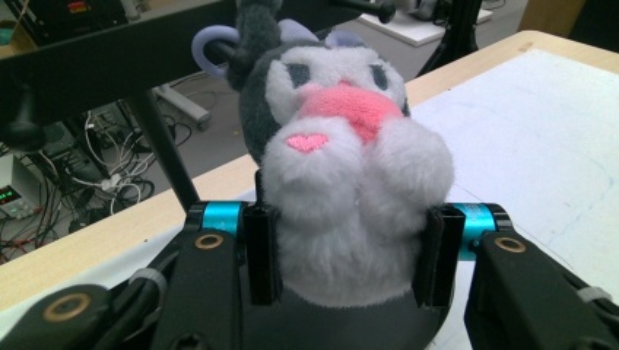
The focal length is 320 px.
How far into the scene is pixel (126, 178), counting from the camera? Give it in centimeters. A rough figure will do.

From the lens, pixel (126, 178) is about 127 centimeters away.

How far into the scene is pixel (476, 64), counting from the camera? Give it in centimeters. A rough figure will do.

From the lens, pixel (476, 64) is about 49 centimeters away.

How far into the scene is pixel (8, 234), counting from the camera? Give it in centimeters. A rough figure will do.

From the lens, pixel (8, 234) is about 115 centimeters away.

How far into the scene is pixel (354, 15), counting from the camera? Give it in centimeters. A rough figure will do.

From the lens, pixel (354, 15) is about 16 centimeters away.

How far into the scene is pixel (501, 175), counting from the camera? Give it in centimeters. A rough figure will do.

From the lens, pixel (501, 175) is about 31 centimeters away.

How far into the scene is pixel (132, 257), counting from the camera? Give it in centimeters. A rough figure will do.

From the lens, pixel (132, 257) is about 28 centimeters away.

